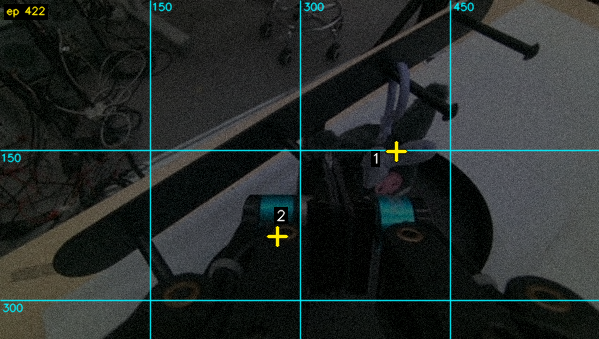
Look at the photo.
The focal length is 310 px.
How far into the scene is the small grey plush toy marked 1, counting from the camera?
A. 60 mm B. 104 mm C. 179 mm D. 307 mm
C
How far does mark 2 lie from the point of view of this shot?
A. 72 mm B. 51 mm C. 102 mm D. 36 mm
A
